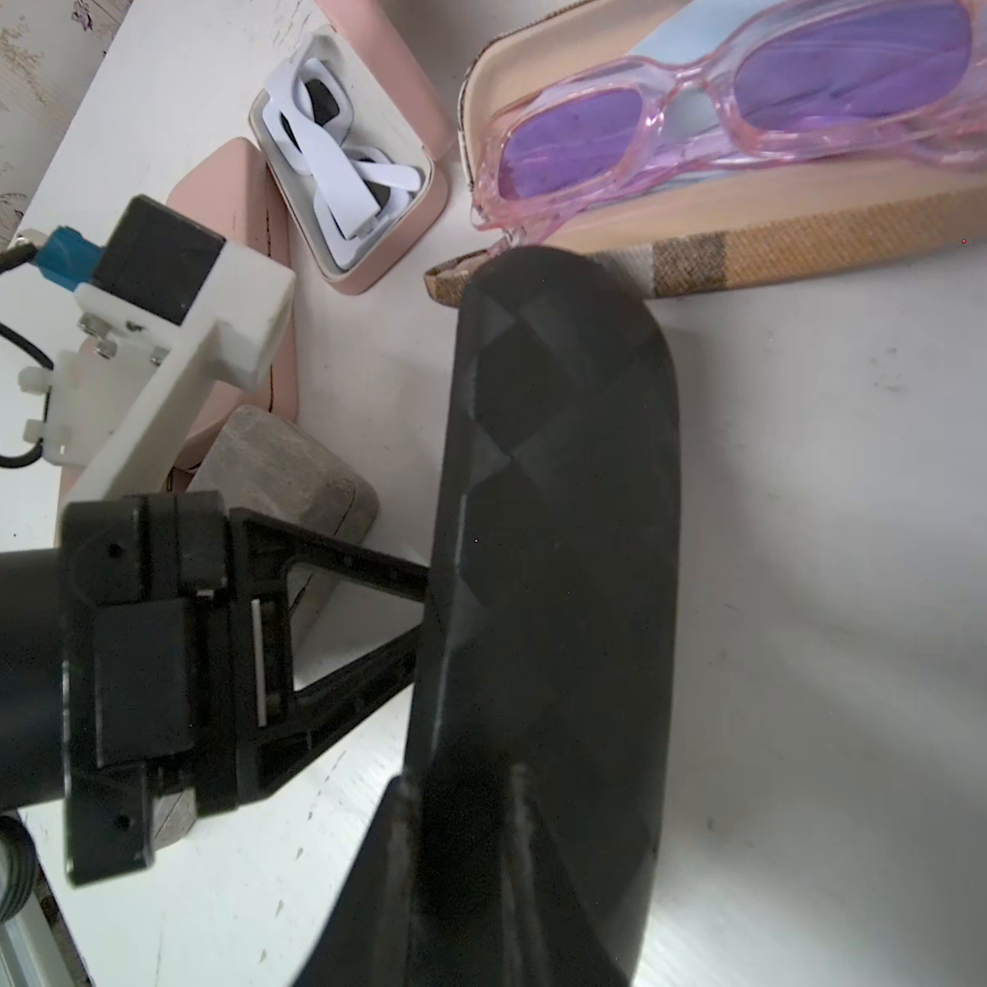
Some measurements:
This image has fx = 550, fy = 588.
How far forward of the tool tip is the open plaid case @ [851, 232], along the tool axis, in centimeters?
Around 8.3 cm.
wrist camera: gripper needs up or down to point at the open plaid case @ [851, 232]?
Up.
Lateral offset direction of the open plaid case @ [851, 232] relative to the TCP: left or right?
Right.
